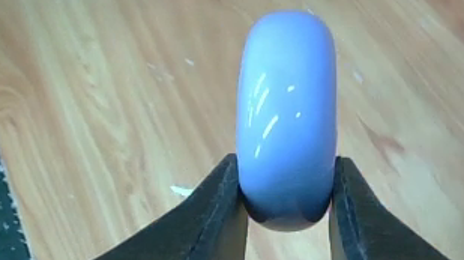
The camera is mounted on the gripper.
- lens-to-lilac earbud distance: 12.3 centimeters
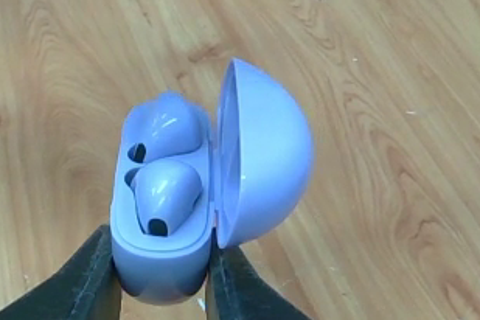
- lens-to-earbud near x=166, y=187 distance: 11.7 centimeters
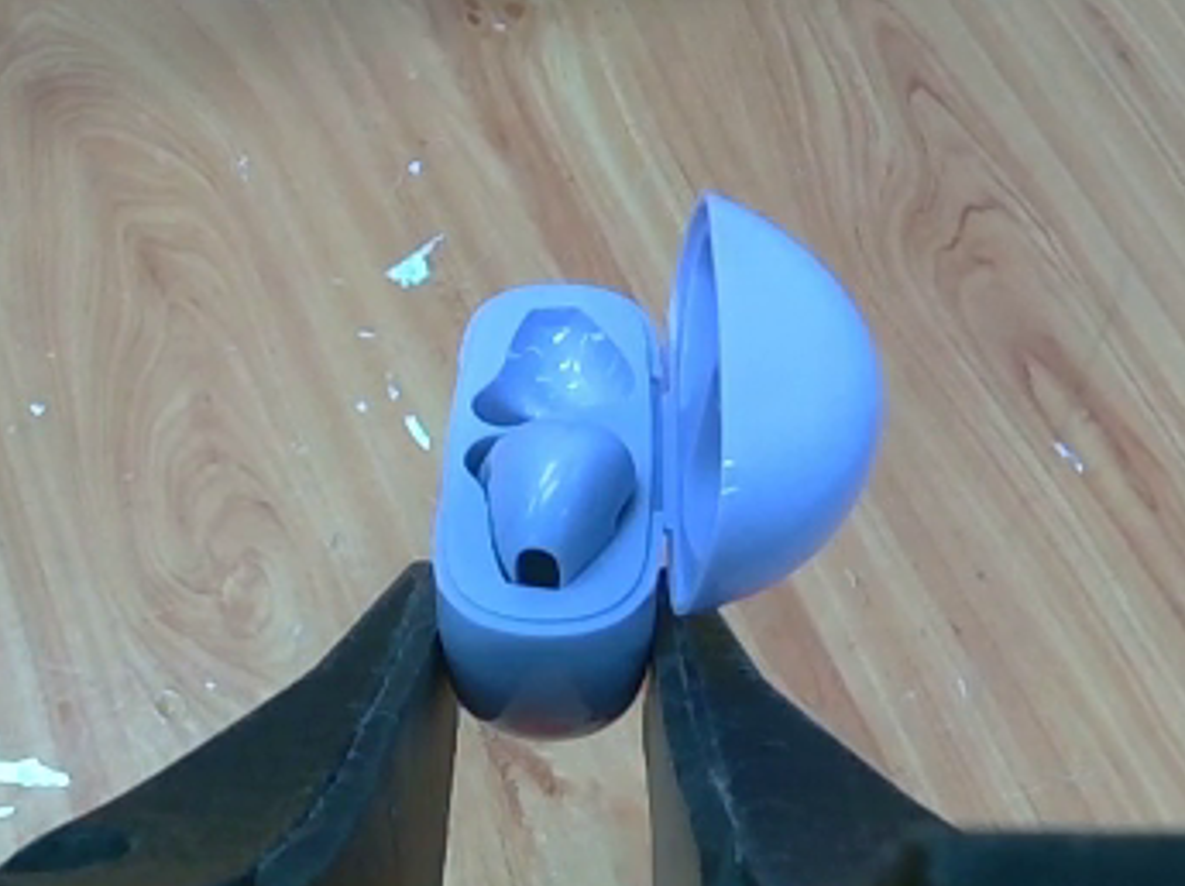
- lens-to-earbud distance: 11.9 centimeters
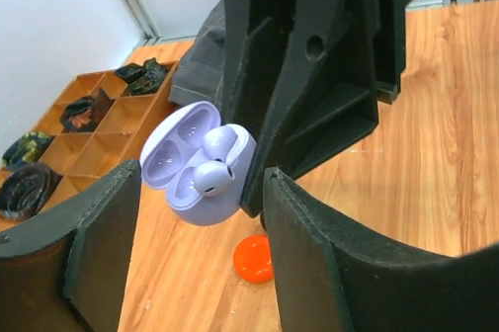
- lens-to-pale lilac charging case distance: 17.5 centimeters
